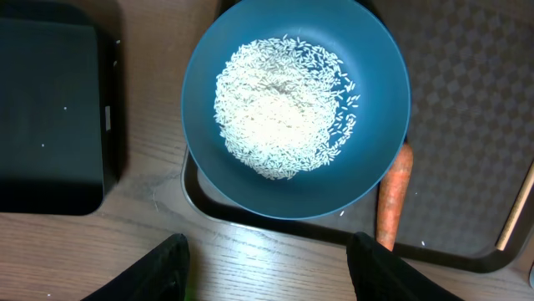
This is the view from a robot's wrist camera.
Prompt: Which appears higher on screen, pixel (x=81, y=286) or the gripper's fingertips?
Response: The gripper's fingertips.

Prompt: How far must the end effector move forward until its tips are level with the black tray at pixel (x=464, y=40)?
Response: 23.3 cm.

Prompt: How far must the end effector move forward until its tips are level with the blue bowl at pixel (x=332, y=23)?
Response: 20.8 cm.

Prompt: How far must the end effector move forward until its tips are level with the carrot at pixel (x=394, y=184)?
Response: 16.7 cm.

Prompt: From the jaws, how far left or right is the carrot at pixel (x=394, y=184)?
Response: Right by 13.1 cm.

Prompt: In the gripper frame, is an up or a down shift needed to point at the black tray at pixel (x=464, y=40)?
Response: Up.

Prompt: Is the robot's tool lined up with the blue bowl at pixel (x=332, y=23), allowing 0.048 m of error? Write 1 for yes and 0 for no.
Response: 0

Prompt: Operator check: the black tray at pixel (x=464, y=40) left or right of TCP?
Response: Right.

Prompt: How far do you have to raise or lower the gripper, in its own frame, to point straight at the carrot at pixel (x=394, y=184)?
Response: Down by 8.3 cm.

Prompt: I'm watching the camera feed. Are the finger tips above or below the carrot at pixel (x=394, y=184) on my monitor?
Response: Below.

